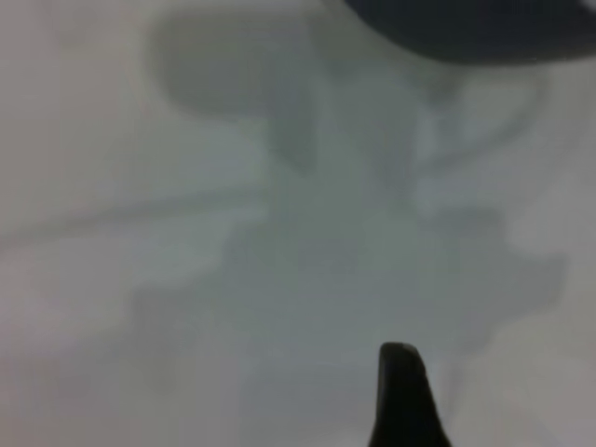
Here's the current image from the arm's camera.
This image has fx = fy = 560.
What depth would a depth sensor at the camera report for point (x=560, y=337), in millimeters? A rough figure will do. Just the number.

233

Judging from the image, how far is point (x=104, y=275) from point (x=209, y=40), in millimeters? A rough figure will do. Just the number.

82

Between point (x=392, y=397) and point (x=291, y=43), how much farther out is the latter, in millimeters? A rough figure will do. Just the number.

74

